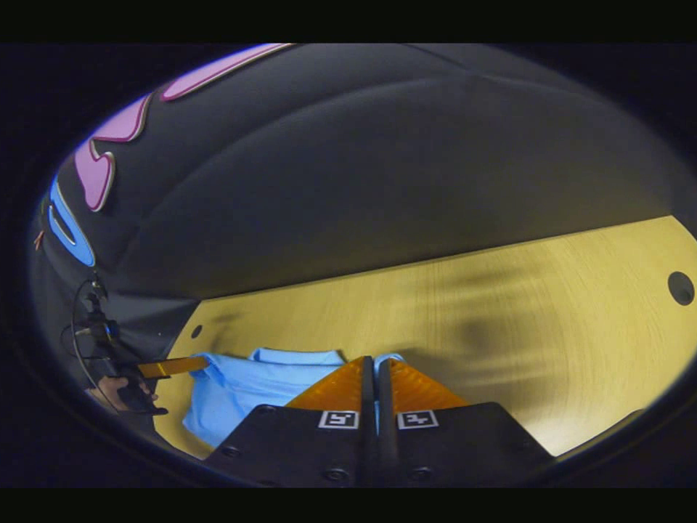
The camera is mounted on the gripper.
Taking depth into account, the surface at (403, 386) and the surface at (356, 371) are 3.1 cm apart.
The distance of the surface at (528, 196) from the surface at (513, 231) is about 5.8 cm.
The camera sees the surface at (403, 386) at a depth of 9.6 cm.
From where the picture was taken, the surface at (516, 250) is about 22.4 cm away.
